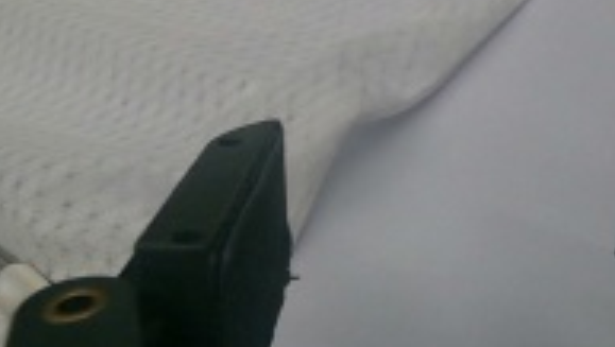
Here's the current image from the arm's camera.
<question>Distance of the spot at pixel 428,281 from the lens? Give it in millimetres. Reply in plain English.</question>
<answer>The spot at pixel 428,281 sits 186 millimetres from the camera.</answer>
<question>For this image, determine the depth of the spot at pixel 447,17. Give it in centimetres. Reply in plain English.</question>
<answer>The z-distance from the camera to the spot at pixel 447,17 is 24.9 centimetres.</answer>
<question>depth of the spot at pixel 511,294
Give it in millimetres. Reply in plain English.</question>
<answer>The depth of the spot at pixel 511,294 is 179 millimetres.</answer>
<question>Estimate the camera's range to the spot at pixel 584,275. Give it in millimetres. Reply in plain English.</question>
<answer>The spot at pixel 584,275 lies at roughly 179 millimetres from the camera.</answer>
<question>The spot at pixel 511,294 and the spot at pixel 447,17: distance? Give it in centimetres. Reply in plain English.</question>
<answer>The 3D distance between the spot at pixel 511,294 and the spot at pixel 447,17 comes to 11.4 centimetres.</answer>
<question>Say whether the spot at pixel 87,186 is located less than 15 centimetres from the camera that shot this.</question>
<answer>No.</answer>
